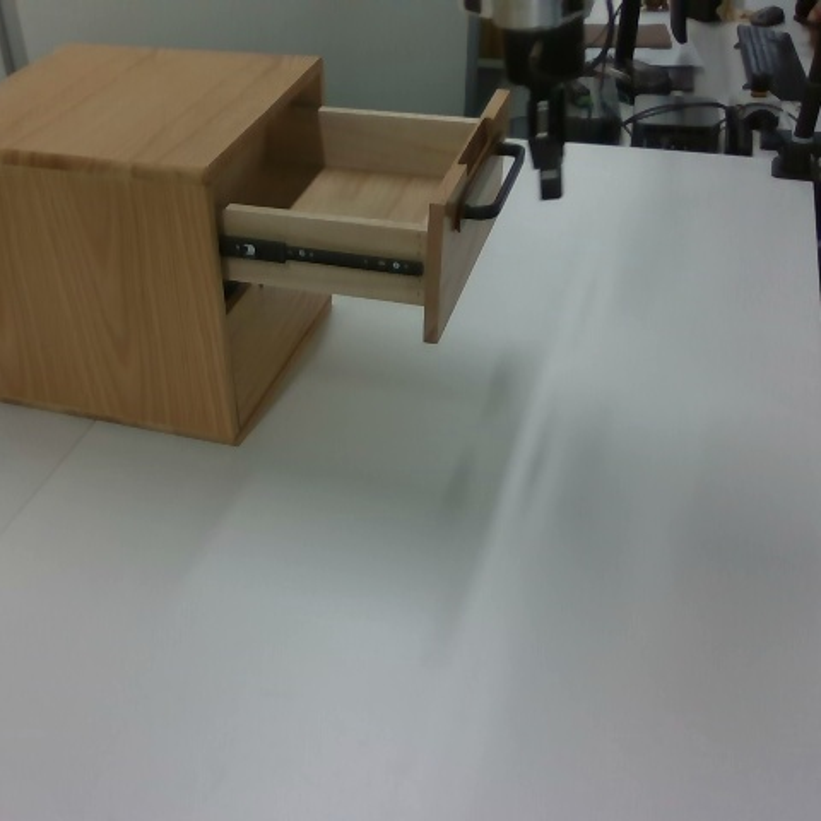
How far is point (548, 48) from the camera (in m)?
0.950
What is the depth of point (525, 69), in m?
0.969
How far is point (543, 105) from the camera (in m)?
0.983
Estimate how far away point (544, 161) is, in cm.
102.1
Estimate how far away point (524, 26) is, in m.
0.939
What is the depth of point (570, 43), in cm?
95.2
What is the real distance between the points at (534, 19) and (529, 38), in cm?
3.6
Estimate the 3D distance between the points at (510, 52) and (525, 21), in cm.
4.1
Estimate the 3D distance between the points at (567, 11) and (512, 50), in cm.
6.1
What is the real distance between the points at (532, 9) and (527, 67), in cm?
5.6
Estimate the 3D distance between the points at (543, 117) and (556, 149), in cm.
3.3
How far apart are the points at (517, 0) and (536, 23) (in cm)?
2.6
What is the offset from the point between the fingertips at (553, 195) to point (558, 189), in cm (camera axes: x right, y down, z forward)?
0.2, -0.4, -1.3
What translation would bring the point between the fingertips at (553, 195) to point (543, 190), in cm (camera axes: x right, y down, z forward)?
-1.2, -0.4, -0.7
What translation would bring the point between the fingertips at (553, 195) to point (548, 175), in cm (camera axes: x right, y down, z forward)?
-1.1, -1.6, -2.4
